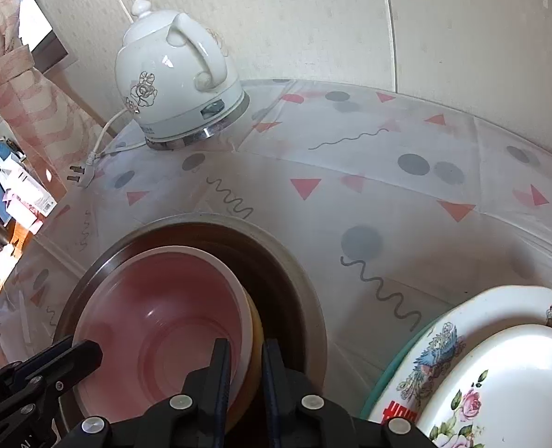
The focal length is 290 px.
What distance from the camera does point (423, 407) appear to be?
0.337 ft

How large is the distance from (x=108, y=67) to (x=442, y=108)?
60.4cm

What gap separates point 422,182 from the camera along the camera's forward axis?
8.87 inches

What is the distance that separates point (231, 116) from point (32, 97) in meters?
0.390

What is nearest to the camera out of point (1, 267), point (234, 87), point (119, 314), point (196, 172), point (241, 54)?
point (119, 314)

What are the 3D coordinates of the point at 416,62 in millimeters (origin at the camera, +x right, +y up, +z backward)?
(178, 208, -285)

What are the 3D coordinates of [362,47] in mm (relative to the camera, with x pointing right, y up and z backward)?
(113, 229, -305)

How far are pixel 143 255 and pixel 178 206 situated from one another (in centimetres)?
11.6

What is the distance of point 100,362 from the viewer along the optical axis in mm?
129

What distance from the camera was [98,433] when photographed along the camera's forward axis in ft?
0.160

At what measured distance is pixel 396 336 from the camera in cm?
15.4

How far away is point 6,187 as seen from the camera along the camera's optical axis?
0.621 meters

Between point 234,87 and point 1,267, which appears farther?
point 1,267

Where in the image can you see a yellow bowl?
(254, 351)

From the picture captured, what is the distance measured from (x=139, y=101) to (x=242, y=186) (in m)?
0.171

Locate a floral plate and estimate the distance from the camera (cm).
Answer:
(438, 355), 11.3 cm

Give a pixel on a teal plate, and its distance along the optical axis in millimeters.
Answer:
(391, 374), 116 millimeters

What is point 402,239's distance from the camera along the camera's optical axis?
0.640 feet

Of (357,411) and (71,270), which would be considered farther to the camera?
(71,270)

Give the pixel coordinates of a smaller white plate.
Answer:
(531, 411)

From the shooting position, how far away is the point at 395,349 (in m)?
0.149
